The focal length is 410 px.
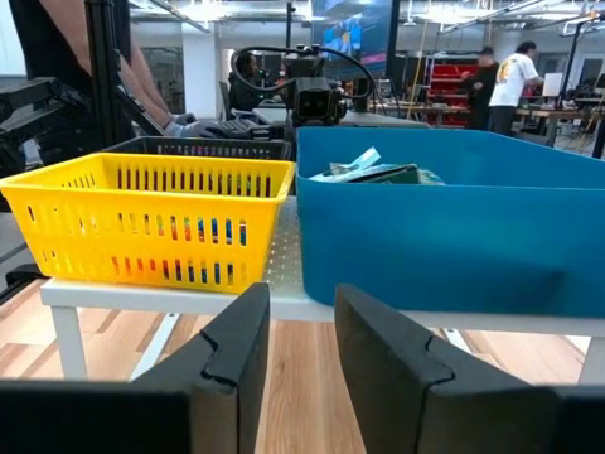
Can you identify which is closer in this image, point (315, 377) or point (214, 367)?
point (214, 367)

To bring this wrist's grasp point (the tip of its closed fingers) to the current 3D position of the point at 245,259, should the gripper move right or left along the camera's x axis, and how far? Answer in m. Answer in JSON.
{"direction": "left", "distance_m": 0.031}

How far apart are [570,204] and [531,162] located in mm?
152

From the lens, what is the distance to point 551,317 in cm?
22.2

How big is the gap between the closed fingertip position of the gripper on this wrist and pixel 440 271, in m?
0.116

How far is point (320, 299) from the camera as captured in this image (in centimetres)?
21.7

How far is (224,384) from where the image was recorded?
58 mm

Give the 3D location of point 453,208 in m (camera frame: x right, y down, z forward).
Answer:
(0.066, -0.008, 0.189)

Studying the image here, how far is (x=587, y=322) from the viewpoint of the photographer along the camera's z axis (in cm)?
22.4

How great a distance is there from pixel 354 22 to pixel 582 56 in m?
3.745

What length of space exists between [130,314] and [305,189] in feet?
1.135

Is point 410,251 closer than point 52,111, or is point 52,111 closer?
point 410,251

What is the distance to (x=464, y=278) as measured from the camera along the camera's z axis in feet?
0.677

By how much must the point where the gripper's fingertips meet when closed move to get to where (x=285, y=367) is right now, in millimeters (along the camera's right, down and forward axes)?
(-17, 113, 276)

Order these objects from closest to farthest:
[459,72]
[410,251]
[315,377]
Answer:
[410,251] < [315,377] < [459,72]

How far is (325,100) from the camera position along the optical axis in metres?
0.568

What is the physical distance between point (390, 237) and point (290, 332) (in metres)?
0.272

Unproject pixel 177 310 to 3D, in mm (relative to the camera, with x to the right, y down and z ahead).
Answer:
(-70, 46, 222)

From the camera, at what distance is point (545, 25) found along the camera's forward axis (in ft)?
12.486

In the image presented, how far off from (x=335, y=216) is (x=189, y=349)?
131 mm

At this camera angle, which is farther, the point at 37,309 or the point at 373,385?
the point at 37,309

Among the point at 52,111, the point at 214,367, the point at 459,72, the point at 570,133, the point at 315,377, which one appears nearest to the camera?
the point at 214,367

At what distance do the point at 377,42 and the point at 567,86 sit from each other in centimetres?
380.8

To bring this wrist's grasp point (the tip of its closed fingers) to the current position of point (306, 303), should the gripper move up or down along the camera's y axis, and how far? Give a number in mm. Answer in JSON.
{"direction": "down", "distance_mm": 21}

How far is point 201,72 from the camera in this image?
410.2 cm

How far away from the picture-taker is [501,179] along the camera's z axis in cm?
37.1

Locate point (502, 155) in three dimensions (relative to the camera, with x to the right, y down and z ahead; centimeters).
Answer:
(17.0, -6.1, 36.9)
